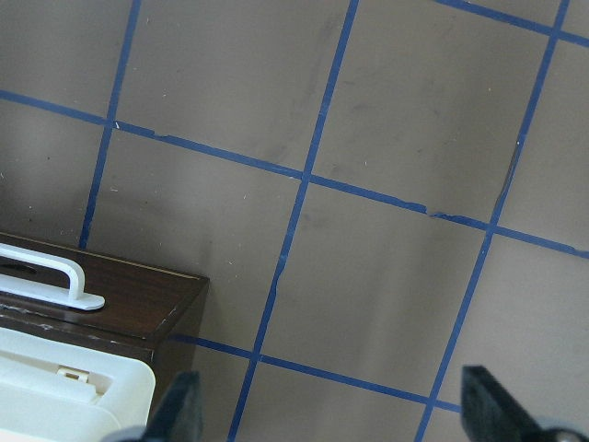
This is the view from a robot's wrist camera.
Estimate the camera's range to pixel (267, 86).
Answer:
506 millimetres from the camera.
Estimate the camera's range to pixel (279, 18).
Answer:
496 millimetres from the camera.
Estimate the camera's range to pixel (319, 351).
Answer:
551 millimetres from the camera.
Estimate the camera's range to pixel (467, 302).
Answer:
542 millimetres from the camera.
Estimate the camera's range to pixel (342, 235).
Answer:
530 millimetres from the camera.
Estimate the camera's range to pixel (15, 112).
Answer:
510 millimetres from the camera.
